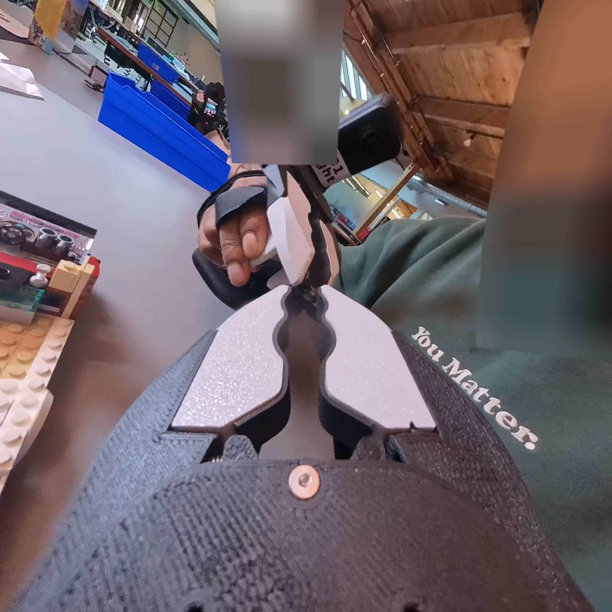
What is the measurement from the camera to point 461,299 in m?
0.271

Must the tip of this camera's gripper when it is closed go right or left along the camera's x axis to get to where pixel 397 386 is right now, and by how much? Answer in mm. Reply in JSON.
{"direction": "right", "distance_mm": 27}

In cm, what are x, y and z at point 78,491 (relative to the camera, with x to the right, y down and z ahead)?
(-10.3, 8.4, 11.6)

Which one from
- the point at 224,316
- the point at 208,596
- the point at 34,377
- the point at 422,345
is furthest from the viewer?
the point at 224,316

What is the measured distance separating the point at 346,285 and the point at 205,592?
1.270ft

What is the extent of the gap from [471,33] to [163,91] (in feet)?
12.577

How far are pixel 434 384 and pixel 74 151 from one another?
486 millimetres

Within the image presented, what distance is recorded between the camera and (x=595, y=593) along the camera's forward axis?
0.470ft

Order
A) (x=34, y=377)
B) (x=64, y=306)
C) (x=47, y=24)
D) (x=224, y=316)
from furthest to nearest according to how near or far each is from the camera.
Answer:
(x=47, y=24) > (x=224, y=316) > (x=64, y=306) > (x=34, y=377)

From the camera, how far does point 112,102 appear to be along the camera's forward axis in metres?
0.537

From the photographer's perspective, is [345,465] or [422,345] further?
[422,345]

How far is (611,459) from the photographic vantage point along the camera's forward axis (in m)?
0.164

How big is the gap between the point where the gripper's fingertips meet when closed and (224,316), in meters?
0.171

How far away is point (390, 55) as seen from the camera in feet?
14.326

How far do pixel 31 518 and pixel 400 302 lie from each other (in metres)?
0.321

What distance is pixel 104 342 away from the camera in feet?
0.574

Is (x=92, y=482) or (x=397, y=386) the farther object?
(x=397, y=386)

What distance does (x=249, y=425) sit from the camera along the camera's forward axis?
66mm

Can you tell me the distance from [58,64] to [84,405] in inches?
41.89

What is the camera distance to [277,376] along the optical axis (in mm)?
77

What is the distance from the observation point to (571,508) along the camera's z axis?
0.162m

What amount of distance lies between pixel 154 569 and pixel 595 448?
257 mm

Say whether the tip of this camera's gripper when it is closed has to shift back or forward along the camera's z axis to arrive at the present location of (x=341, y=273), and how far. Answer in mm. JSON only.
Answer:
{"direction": "forward", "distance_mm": 277}

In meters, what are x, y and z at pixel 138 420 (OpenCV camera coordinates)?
(-0.042, 0.029, 0.064)

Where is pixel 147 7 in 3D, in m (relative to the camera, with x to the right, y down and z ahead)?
(-2.679, -5.054, 4.347)

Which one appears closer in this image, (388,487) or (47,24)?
(388,487)

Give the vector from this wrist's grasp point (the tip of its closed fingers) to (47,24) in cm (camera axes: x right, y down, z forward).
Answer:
(-68.7, -74.0, 53.8)
